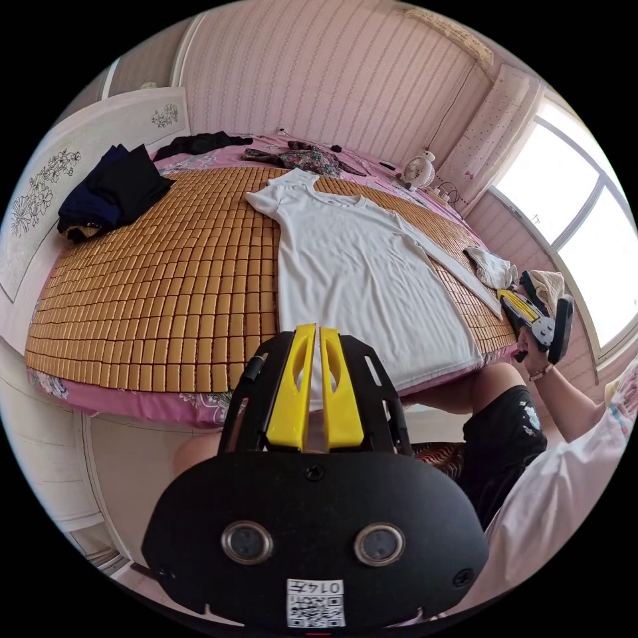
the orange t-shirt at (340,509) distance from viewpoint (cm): orange t-shirt not found
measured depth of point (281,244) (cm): 34.8
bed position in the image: (165,280)
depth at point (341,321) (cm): 30.4
